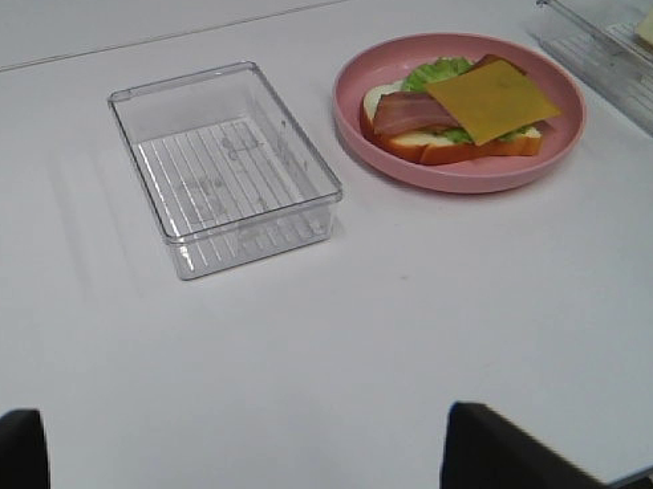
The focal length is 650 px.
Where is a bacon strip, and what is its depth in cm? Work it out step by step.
Pixel: (402, 110)
Edges: (373, 116), (442, 107)
Span in pixels = √((442 - 373)² + (116 - 107)²) = 70 px
Actual span ≈ 5.8 cm
Depth = focal length · actual span / span in pixels = 650 · 5.8 / 70 = 53.9 cm
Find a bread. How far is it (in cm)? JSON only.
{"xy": [418, 146], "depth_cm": 53.3}
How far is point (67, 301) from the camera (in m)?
0.467
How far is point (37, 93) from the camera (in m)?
0.641
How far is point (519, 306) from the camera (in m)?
0.452
